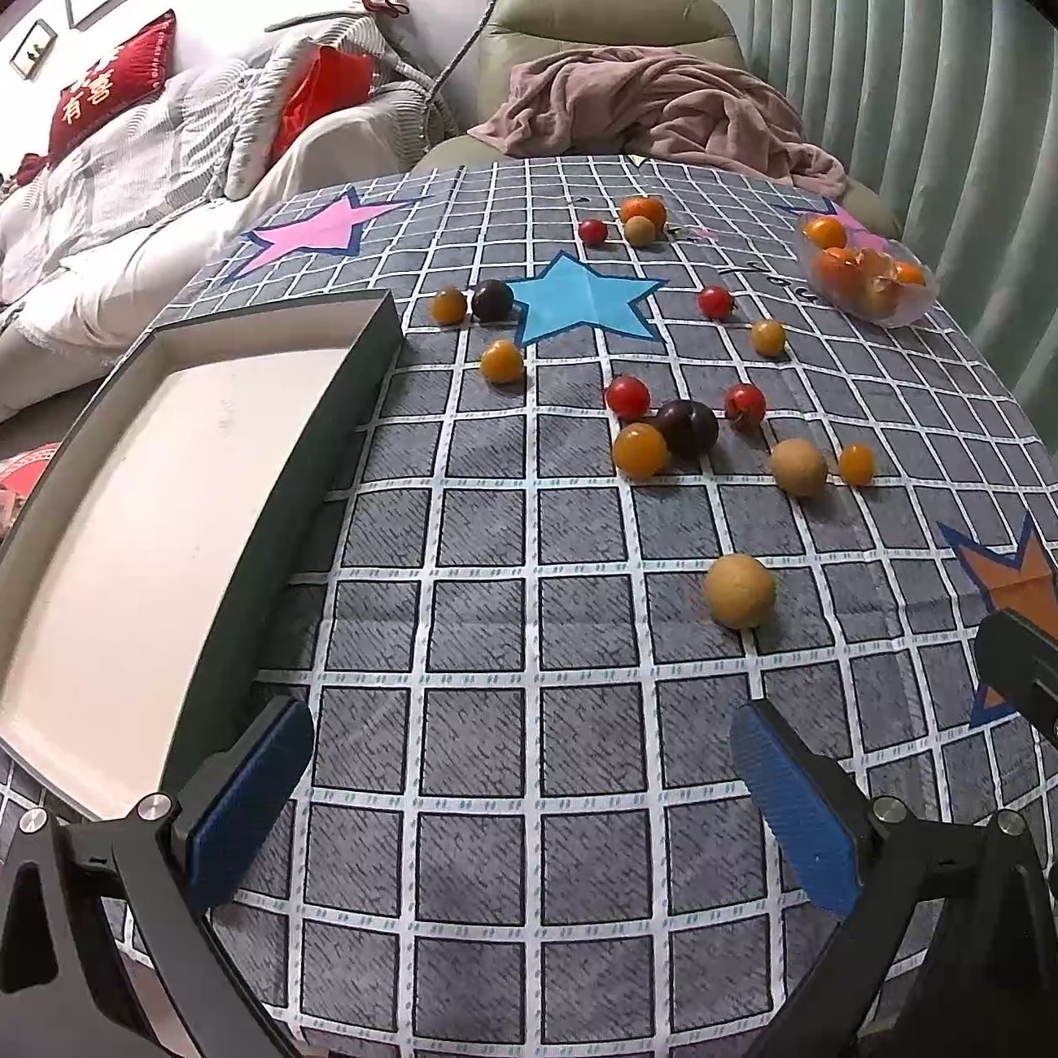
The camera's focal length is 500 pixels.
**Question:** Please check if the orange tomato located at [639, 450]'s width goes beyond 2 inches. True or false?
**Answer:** false

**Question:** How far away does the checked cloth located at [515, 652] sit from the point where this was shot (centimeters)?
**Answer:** Looks like 17.2 centimeters.

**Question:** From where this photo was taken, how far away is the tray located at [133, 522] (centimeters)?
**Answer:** Close to 21.4 centimeters.

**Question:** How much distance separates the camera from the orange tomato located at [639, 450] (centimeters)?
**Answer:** It's about 19.9 centimeters away.

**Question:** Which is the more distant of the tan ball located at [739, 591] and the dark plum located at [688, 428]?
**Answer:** The dark plum is the farther one.

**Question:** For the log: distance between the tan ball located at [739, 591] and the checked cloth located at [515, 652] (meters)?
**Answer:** About 0.080 meters, straight-line.

